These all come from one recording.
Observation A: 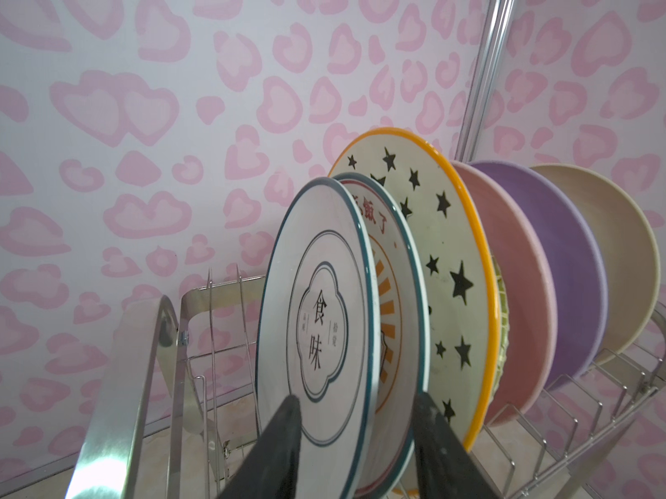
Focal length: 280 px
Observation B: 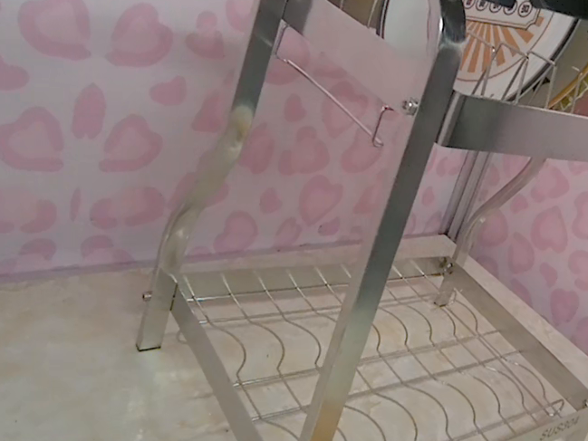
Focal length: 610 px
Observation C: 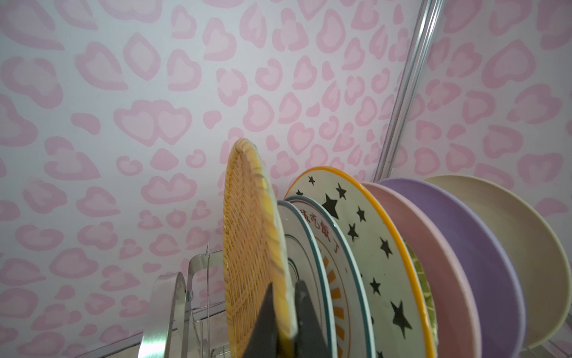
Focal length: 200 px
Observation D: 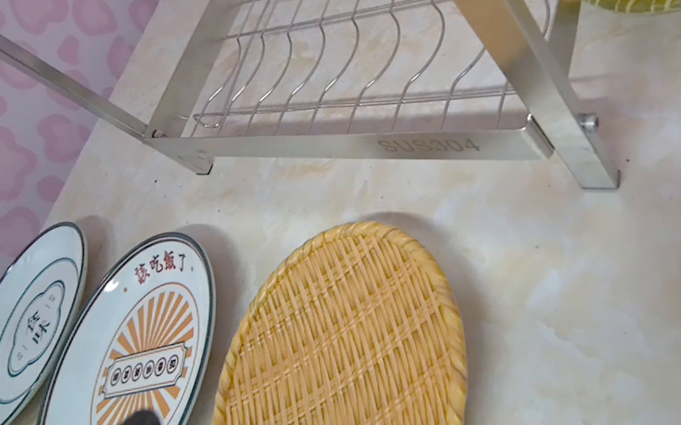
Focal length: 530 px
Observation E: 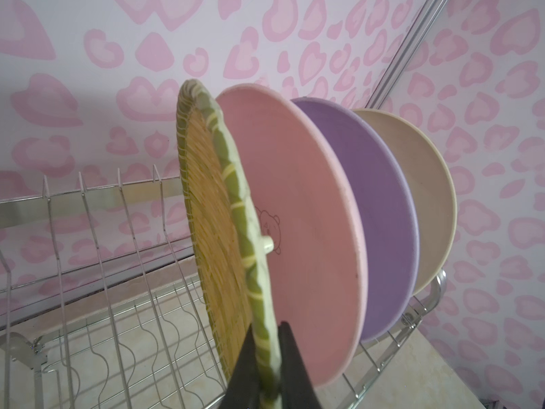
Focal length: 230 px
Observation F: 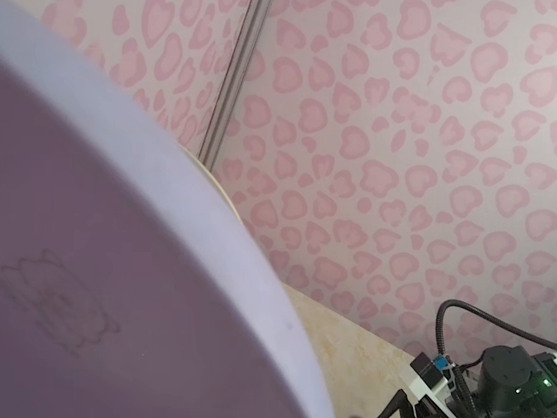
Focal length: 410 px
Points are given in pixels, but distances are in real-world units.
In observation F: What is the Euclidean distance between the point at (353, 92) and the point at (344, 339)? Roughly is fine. 52 centimetres.
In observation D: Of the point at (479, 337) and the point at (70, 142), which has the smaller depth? The point at (479, 337).
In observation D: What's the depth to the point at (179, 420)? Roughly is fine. 40 centimetres.
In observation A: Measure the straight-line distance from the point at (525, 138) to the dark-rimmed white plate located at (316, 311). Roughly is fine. 55 centimetres.
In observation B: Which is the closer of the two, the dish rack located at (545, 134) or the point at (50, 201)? The dish rack located at (545, 134).
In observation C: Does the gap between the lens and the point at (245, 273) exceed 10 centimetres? Yes.
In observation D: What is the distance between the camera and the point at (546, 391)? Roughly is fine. 26 centimetres.
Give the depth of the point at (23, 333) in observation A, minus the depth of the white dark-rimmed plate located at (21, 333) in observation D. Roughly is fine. -22 centimetres.
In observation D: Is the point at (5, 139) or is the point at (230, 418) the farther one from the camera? The point at (5, 139).
